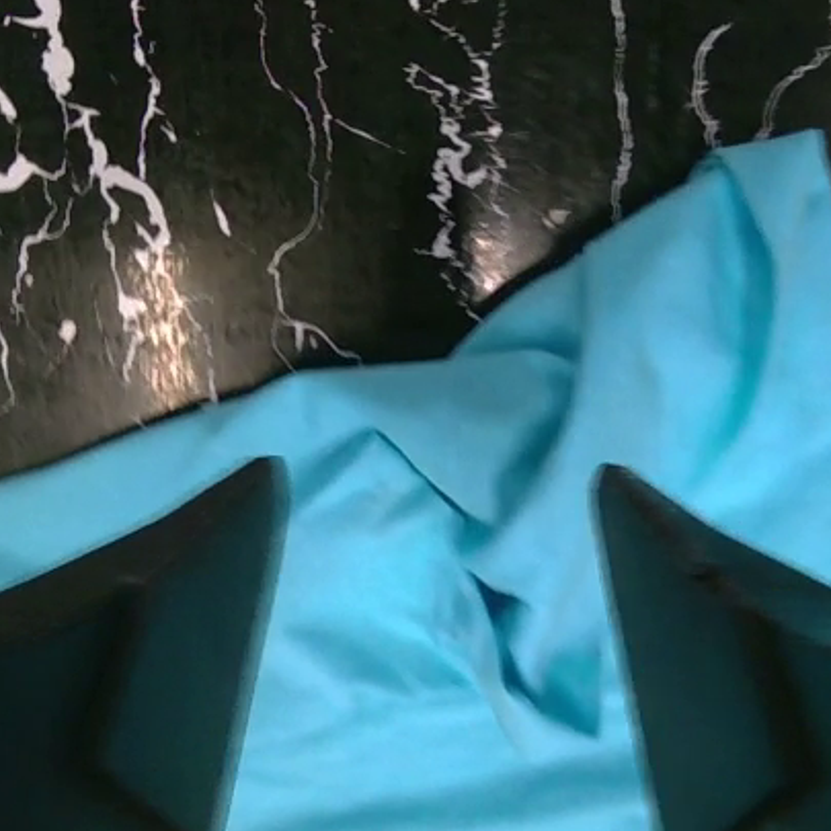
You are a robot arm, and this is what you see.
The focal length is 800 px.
Prompt: How far do I need to slide sideways to line up with the cloth located at (741, 351)?
Response: 9.1 cm right

Prompt: Forward gap along the tool axis between gripper tips and the cloth located at (741, 351)?
Response: 8.3 cm

